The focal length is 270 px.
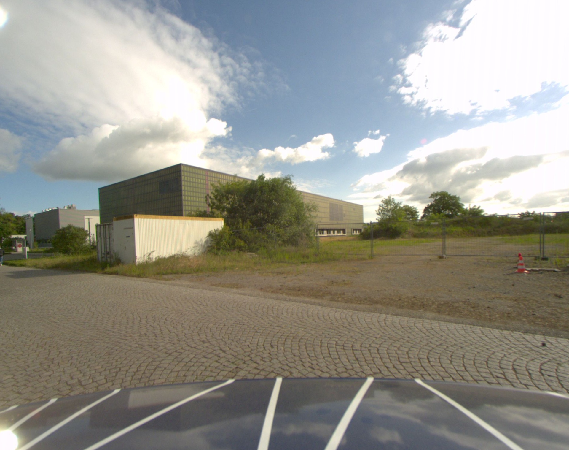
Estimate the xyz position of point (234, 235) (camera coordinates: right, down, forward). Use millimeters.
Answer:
(-3436, 745, 18165)

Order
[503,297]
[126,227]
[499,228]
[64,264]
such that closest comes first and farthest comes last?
[503,297] → [126,227] → [64,264] → [499,228]

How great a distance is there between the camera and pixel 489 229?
54.3 meters

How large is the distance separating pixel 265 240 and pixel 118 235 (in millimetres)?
10097

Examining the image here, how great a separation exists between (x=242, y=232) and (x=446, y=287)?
13.9 meters

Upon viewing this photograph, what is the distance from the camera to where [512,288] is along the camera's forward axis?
24.0 feet

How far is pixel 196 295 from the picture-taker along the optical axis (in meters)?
7.52

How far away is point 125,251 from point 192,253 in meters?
3.55

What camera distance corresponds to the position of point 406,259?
14.8 m

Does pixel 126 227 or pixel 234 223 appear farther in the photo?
pixel 234 223

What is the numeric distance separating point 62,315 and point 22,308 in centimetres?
206

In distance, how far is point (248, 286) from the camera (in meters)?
8.56

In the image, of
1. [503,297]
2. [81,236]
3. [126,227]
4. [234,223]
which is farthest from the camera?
[81,236]

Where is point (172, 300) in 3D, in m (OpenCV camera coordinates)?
(-2.98, 2.01, 6.97)

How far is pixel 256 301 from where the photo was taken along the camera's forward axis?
6.69 metres

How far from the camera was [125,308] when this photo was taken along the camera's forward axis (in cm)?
635

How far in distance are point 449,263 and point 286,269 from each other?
299 inches

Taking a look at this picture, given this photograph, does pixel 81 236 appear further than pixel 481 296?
Yes

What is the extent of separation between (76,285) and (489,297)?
1332 centimetres

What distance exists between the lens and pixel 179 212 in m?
32.6

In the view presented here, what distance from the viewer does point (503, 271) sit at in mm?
9861

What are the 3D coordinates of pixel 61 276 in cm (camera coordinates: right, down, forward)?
(-1099, 252, 1294)
